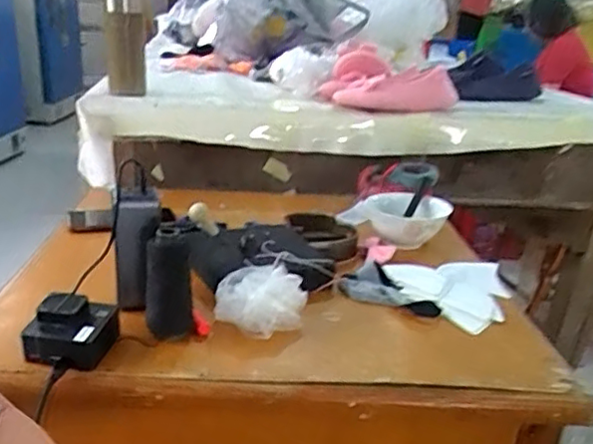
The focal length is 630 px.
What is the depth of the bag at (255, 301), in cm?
67.1
